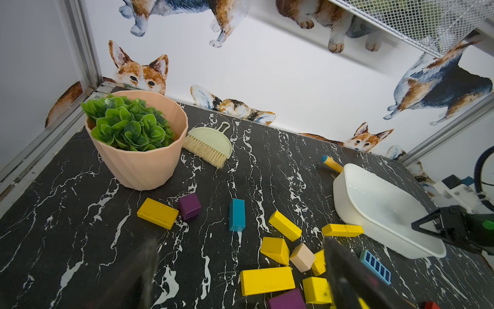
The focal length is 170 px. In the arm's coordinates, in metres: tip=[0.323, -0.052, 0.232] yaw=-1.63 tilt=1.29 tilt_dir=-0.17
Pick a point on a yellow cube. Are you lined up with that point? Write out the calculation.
Yellow cube: at (316, 286)
Going straight down, the gripper lands at: (188, 303)
Offset right in the picture ~ 0.197 m
Offset up in the picture ~ 0.023 m
Picture right, in the arm's axes = (cos(yaw), sin(yaw)) = (cos(-1.63), sin(-1.63)) = (-0.059, -0.998)
Picture up, in the arm's axes = (-sin(yaw), cos(yaw)) = (0.998, -0.059)
Move = offset right * picture right + offset up * picture up = 0.197 * (-0.059, -0.998) + 0.023 * (0.998, -0.059) = (0.011, -0.198) m
Target = tip + move = (0.323, -0.052) + (0.011, -0.198) = (0.334, -0.250) m
Length of the move = sqrt(0.011**2 + (-0.198)**2) = 0.198 m
Lined up (within 0.02 m)? 0.198 >= 0.02, so no
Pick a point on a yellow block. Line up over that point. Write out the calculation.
Yellow block: at (266, 280)
Going straight down, the gripper lands at: (188, 303)
Offset right in the picture ~ 0.115 m
Offset up in the picture ~ 0.029 m
Picture right, in the arm's axes = (cos(yaw), sin(yaw)) = (cos(-1.63), sin(-1.63)) = (-0.059, -0.998)
Picture up, in the arm's axes = (-sin(yaw), cos(yaw)) = (0.998, -0.059)
Move = offset right * picture right + offset up * picture up = 0.115 * (-0.059, -0.998) + 0.029 * (0.998, -0.059) = (0.022, -0.116) m
Target = tip + move = (0.323, -0.052) + (0.022, -0.116) = (0.345, -0.168) m
Length of the move = sqrt(0.022**2 + (-0.116)**2) = 0.118 m
Lined up already (within 0.02 m)? 0.118 >= 0.02, so no
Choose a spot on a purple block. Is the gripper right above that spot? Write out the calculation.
Purple block: at (189, 207)
Going straight down, the gripper lands at: (188, 303)
Offset right in the picture ~ -0.027 m
Offset up in the picture ~ 0.117 m
Picture right, in the arm's axes = (cos(yaw), sin(yaw)) = (cos(-1.63), sin(-1.63)) = (-0.059, -0.998)
Picture up, in the arm's axes = (-sin(yaw), cos(yaw)) = (0.998, -0.059)
Move = offset right * picture right + offset up * picture up = -0.027 * (-0.059, -0.998) + 0.117 * (0.998, -0.059) = (0.118, 0.020) m
Target = tip + move = (0.323, -0.052) + (0.118, 0.020) = (0.441, -0.032) m
Length of the move = sqrt(0.118**2 + 0.020**2) = 0.120 m
Lined up (within 0.02 m)? 0.120 >= 0.02, so no
